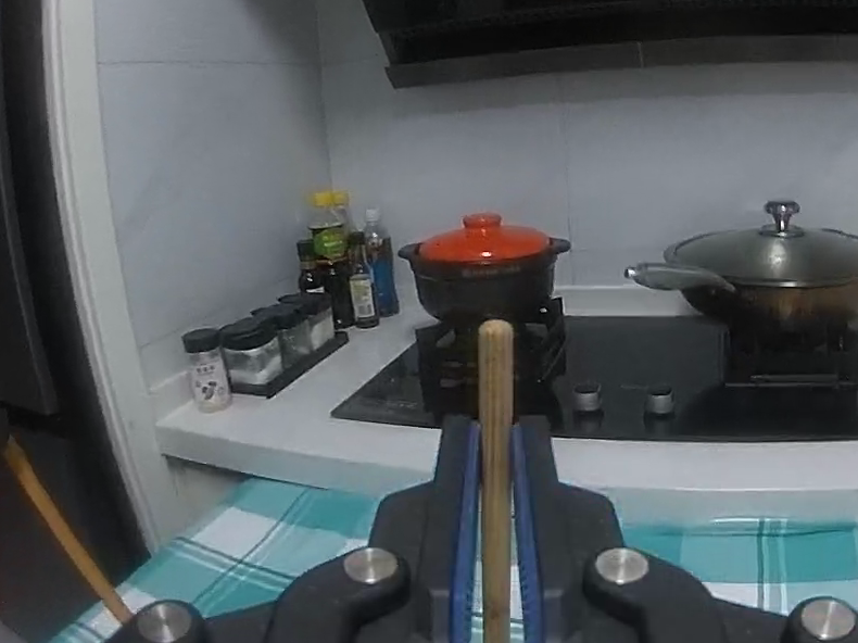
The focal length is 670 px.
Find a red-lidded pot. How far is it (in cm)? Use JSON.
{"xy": [487, 266], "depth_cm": 88.5}
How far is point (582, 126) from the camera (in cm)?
114.7
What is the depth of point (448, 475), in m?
0.113
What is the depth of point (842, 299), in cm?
71.6
